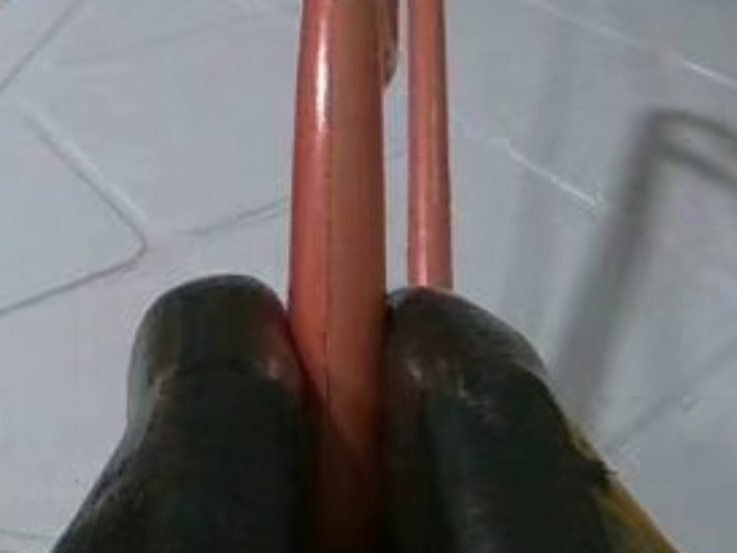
What depth would a depth sensor at the camera report for point (93, 187)? Answer in cm. Leave out the unit. -> 27.9
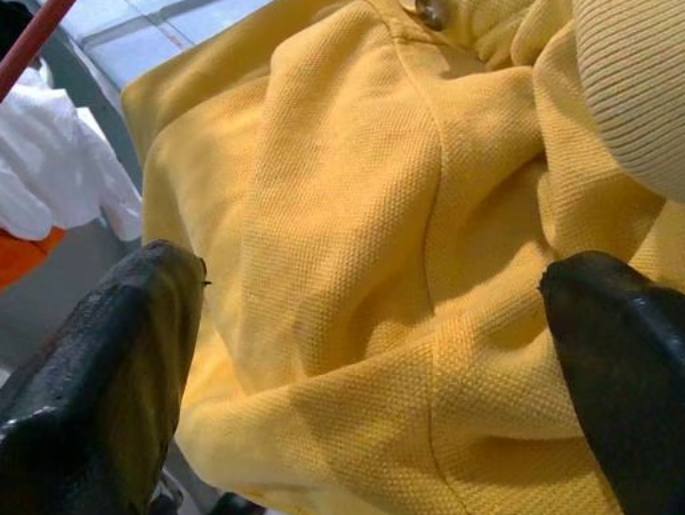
What depth would a depth sensor at the camera report for point (467, 83)? Answer in cm. Leave out the unit. -> 14.0
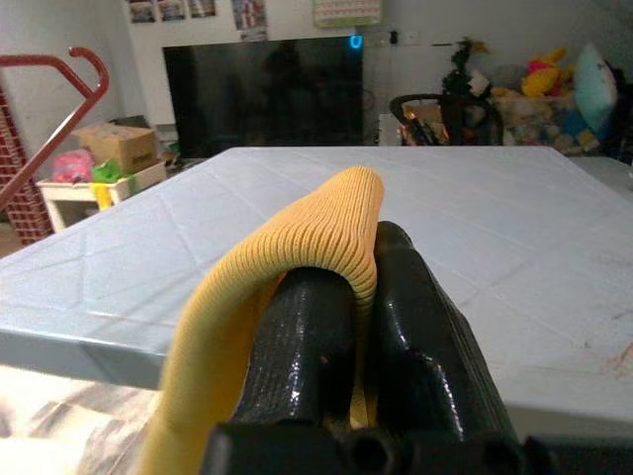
What depth would a depth sensor at the camera report for point (561, 330)? Answer in cm. Leave out the unit. -> 29.8
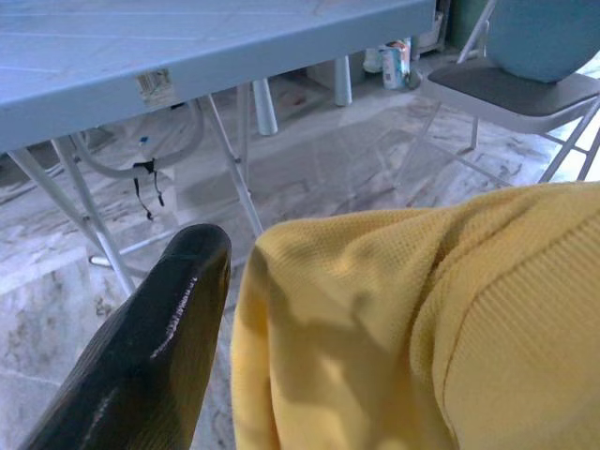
What depth would a depth sensor at the camera report for point (252, 343)? Answer in cm. Leave out the unit. -> 11.3
